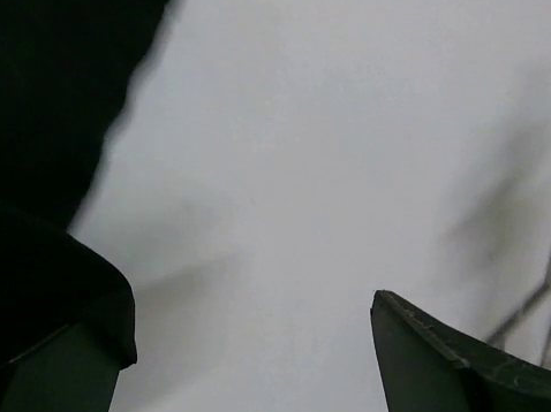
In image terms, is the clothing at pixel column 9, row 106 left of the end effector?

Yes

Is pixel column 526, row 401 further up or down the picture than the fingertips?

Down

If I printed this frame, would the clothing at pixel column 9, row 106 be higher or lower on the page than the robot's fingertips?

Higher

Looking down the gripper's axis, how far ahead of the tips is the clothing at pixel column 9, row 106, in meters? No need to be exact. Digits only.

0.04

